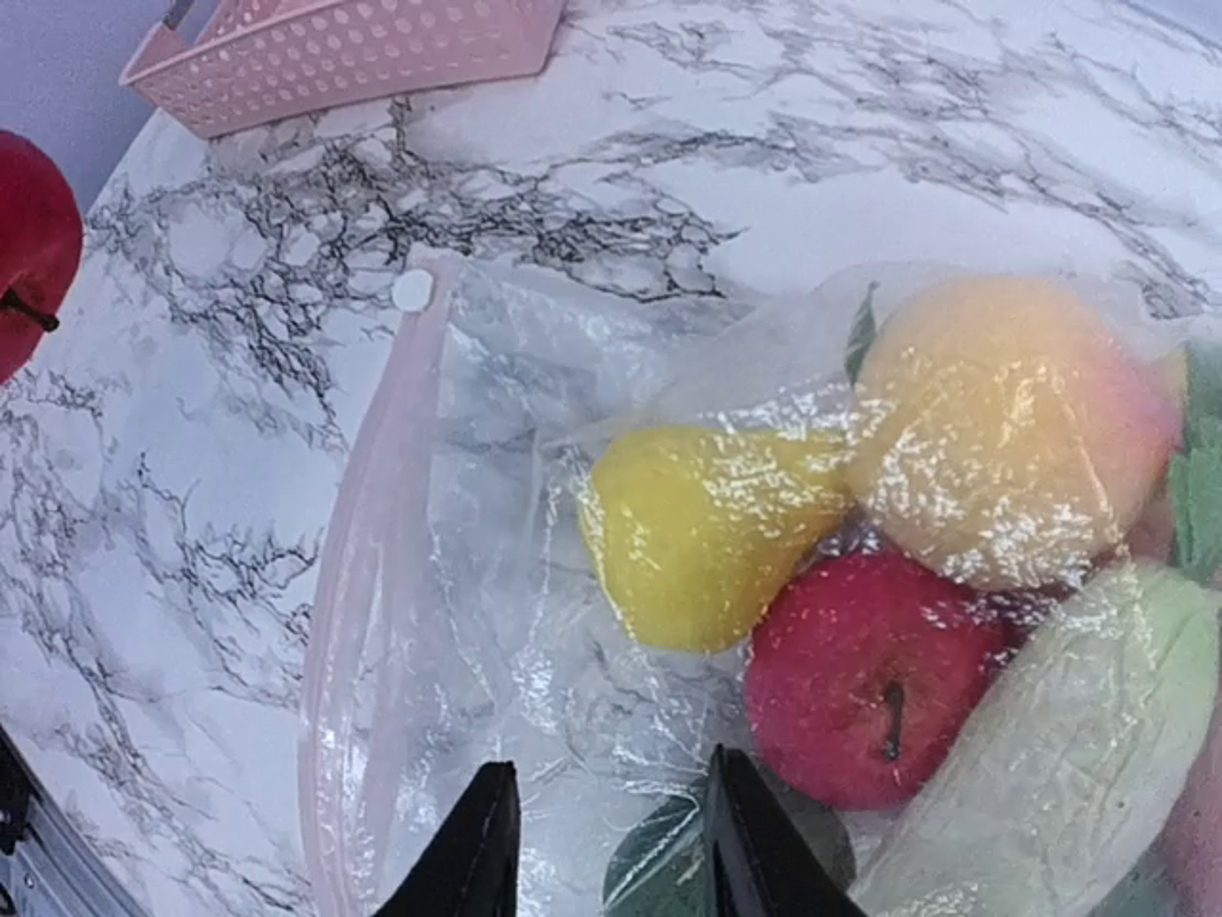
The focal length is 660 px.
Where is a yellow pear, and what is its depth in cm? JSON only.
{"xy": [697, 526], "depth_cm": 15.9}
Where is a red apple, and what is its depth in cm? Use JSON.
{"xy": [869, 669], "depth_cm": 14.7}
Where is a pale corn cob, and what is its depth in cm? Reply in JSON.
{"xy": [1060, 765], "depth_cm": 9.4}
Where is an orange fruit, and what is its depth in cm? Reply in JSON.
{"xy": [1012, 430], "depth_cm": 11.2}
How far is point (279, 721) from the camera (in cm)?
24.6
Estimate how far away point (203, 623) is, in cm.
26.8
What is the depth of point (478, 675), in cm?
23.4
